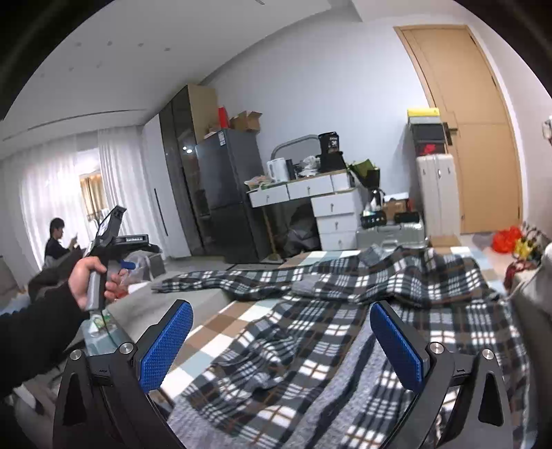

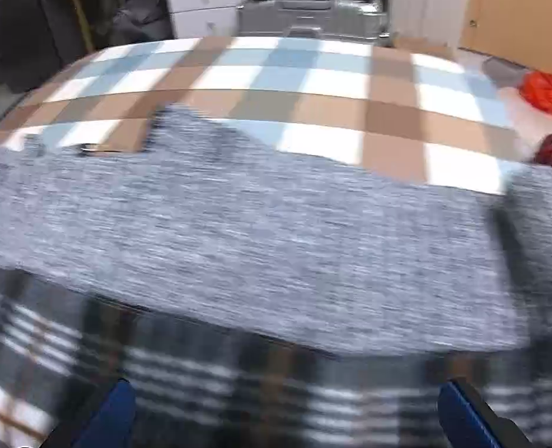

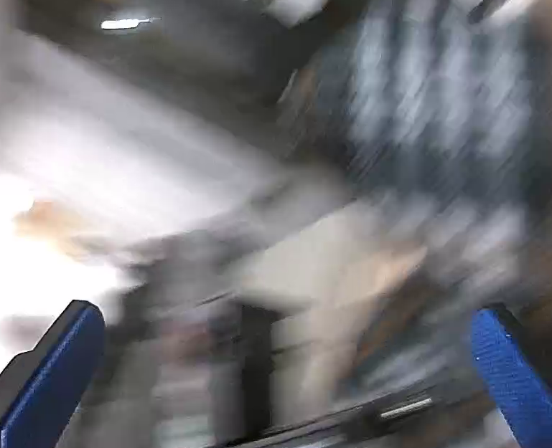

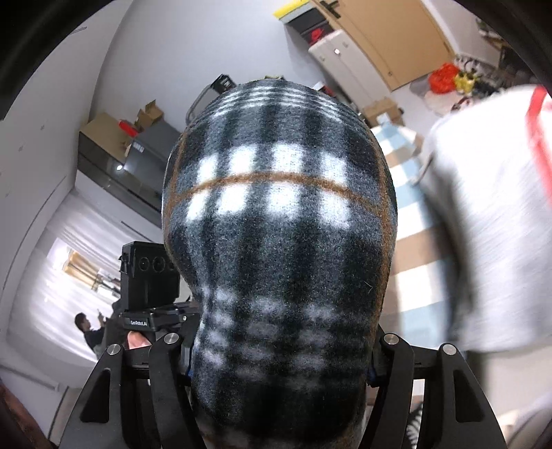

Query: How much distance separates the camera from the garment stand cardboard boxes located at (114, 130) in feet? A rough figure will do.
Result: around 6 feet
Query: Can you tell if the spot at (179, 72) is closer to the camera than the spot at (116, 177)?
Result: yes
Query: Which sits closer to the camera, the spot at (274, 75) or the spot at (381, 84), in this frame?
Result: the spot at (381, 84)
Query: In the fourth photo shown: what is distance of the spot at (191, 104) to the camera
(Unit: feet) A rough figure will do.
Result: around 5 feet
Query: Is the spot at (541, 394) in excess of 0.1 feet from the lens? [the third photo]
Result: yes
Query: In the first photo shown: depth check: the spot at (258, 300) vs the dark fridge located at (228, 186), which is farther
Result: the dark fridge located at (228, 186)
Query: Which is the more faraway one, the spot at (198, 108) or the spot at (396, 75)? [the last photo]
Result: the spot at (198, 108)
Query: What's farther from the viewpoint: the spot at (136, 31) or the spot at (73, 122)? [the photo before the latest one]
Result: the spot at (73, 122)
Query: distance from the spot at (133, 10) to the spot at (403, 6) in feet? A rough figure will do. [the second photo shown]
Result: around 4 feet
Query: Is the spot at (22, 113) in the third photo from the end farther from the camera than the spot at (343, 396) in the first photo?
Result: yes
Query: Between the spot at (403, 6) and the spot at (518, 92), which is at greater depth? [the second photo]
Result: the spot at (518, 92)
